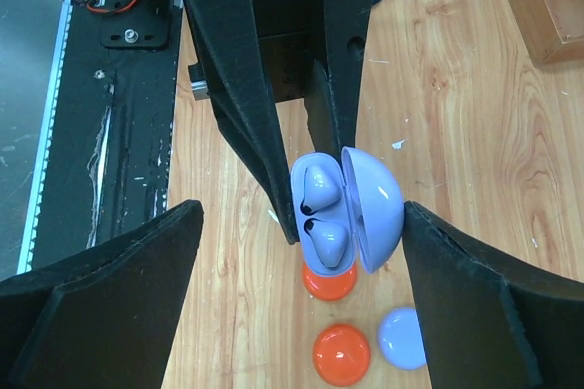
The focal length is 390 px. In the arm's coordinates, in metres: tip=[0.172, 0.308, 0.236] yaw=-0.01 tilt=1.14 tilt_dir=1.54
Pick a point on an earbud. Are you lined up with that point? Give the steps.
Earbud: at (330, 237)
Spot straight below the gripper: (300, 211)
Gap right in the image ≈ 0.011 m
Gap up in the image ≈ -0.010 m
Image right, in the arm's axes = (cos(yaw), sin(yaw)) = (cos(-0.01), sin(-0.01)) = (1.000, -0.010)
Image up, in the arm's axes = (-sin(yaw), cos(yaw)) = (0.010, 1.000)
Move = gap right * image right + gap up * image up = 0.011 * (1.000, -0.010) + (-0.010) * (0.010, 1.000) = (0.011, -0.010) m
Goal = tip + move = (0.172, 0.308) + (0.011, -0.010) = (0.183, 0.298) m
Length of the move = sqrt(0.011^2 + (-0.010)^2) = 0.015 m
Lined up (within 0.02 m)? 0.015 < 0.02, so yes
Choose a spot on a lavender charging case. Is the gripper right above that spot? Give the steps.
Lavender charging case: at (363, 222)
Spot straight below the gripper: (300, 211)
Gap right in the image ≈ 0.022 m
Gap up in the image ≈ -0.005 m
Image right, in the arm's axes = (cos(yaw), sin(yaw)) = (cos(-0.01), sin(-0.01)) = (1.000, -0.010)
Image up, in the arm's axes = (-sin(yaw), cos(yaw)) = (0.010, 1.000)
Move = gap right * image right + gap up * image up = 0.022 * (1.000, -0.010) + (-0.005) * (0.010, 1.000) = (0.022, -0.005) m
Goal = tip + move = (0.172, 0.308) + (0.022, -0.005) = (0.194, 0.303) m
Length of the move = sqrt(0.022^2 + (-0.005)^2) = 0.023 m
Lined up (within 0.02 m)? 0.023 >= 0.02, so no
